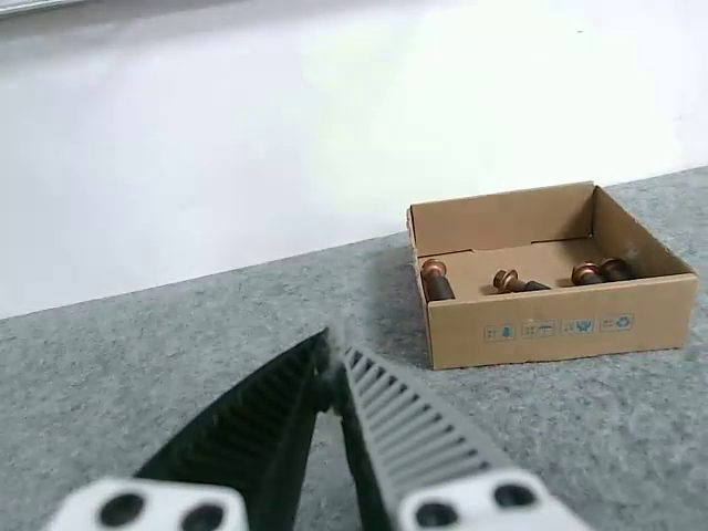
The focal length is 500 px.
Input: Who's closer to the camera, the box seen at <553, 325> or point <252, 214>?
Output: the box seen at <553, 325>
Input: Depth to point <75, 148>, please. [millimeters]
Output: approx. 399mm
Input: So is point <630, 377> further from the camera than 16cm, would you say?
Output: yes
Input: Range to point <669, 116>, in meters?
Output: approx. 0.488m
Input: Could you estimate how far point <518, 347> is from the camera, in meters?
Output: approx. 0.298m
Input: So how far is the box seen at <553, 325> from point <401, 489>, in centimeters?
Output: approx. 23.4cm
